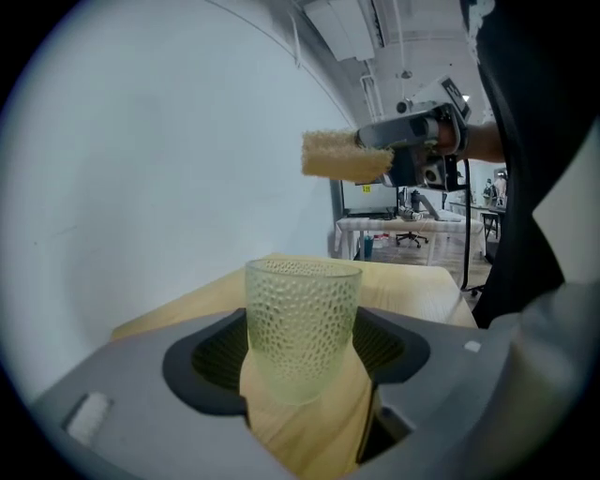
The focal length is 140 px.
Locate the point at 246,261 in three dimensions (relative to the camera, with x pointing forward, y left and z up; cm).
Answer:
(51.3, 20.1, -8.0)

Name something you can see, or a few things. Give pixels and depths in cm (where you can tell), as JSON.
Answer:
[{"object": "dimpled glass cup", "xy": [304, 309]}, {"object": "tan scrubber", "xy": [345, 155], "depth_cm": 11.3}]

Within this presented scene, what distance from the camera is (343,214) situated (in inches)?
43.63

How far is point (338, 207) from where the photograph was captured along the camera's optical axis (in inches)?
50.68

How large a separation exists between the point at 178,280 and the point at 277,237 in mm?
422

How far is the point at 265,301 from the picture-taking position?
64 millimetres

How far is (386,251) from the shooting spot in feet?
6.71

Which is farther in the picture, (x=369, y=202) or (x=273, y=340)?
(x=369, y=202)

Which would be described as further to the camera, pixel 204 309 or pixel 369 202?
pixel 369 202

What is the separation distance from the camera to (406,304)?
21.4 cm

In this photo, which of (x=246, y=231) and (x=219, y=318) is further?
(x=246, y=231)

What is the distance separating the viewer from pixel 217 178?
0.40m

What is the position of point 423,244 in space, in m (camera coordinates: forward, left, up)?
(2.057, -2.232, -0.074)

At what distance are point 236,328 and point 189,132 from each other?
1.725ft

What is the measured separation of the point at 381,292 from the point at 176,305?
493mm

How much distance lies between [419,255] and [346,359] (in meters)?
2.34

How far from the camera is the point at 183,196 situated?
0.32m

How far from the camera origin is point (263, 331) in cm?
6.4
